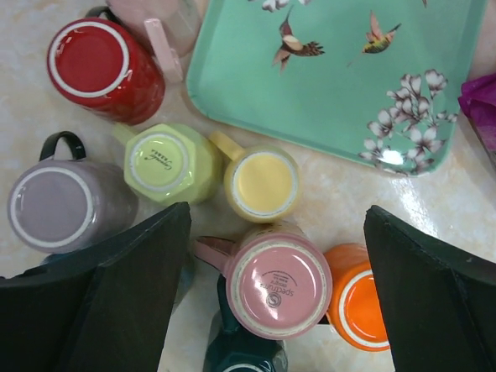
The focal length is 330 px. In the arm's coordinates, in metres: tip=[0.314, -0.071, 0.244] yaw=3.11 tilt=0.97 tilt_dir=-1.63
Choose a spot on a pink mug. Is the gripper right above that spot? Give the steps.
Pink mug: pixel (279, 278)
Where the gripper would land: (271, 209)
Error right in the picture: about 0.007 m
Error up in the picture: about -0.054 m
Picture right, in the arm's axes = (cos(yaw), sin(yaw)) = (cos(3.11), sin(3.11)) = (-1.000, 0.032)
Picture up, in the arm's axes = (-sin(yaw), cos(yaw)) = (-0.032, -1.000)
Move = error right * picture right + error up * picture up = 0.007 * (-1.000, 0.032) + (-0.054) * (-0.032, -1.000) = (-0.005, 0.054) m
New position = tip + move = (0.314, -0.071) + (-0.005, 0.054) = (0.309, -0.017) m
Distance to move = sqrt((-0.005)^2 + 0.054^2) = 0.054 m
Lined up (within 0.02 m)? 0.054 >= 0.02, so no
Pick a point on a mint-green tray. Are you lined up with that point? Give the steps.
Mint-green tray: pixel (383, 112)
Where the gripper would land: (271, 209)
Error right in the picture: about 0.134 m
Error up in the picture: about 0.112 m
Picture right, in the arm's axes = (cos(yaw), sin(yaw)) = (cos(3.11), sin(3.11)) = (-1.000, 0.032)
Picture up, in the arm's axes = (-sin(yaw), cos(yaw)) = (-0.032, -1.000)
Move = error right * picture right + error up * picture up = 0.134 * (-1.000, 0.032) + 0.112 * (-0.032, -1.000) = (-0.138, -0.108) m
New position = tip + move = (0.314, -0.071) + (-0.138, -0.108) = (0.176, -0.179) m
Distance to move = sqrt((-0.138)^2 + (-0.108)^2) = 0.175 m
Lined up (within 0.02 m)? 0.175 >= 0.02, so no
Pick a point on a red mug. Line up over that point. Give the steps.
Red mug: pixel (99, 66)
Where the gripper would land: (271, 209)
Error right in the picture: about -0.153 m
Error up in the picture: about 0.127 m
Picture right, in the arm's axes = (cos(yaw), sin(yaw)) = (cos(3.11), sin(3.11)) = (-1.000, 0.032)
Picture up, in the arm's axes = (-sin(yaw), cos(yaw)) = (-0.032, -1.000)
Move = error right * picture right + error up * picture up = -0.153 * (-1.000, 0.032) + 0.127 * (-0.032, -1.000) = (0.149, -0.132) m
New position = tip + move = (0.314, -0.071) + (0.149, -0.132) = (0.463, -0.203) m
Distance to move = sqrt(0.149^2 + (-0.132)^2) = 0.199 m
Lined up before moving (within 0.02 m)? 0.199 >= 0.02, so no
